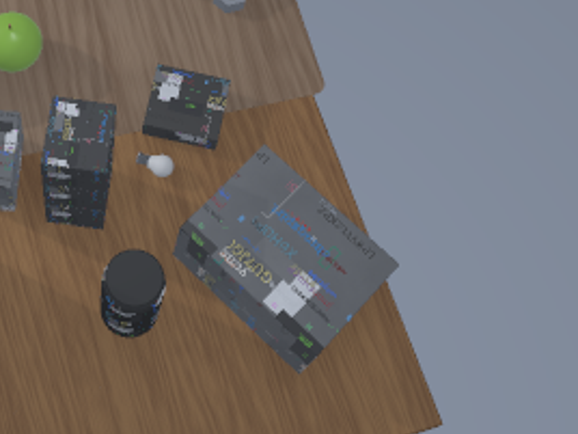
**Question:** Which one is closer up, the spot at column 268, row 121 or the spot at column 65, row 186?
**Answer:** the spot at column 65, row 186

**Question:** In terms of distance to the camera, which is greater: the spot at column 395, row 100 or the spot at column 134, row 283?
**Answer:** the spot at column 395, row 100

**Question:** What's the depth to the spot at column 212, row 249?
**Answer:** about 43.9 inches

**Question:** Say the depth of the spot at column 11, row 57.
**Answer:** about 47.0 inches

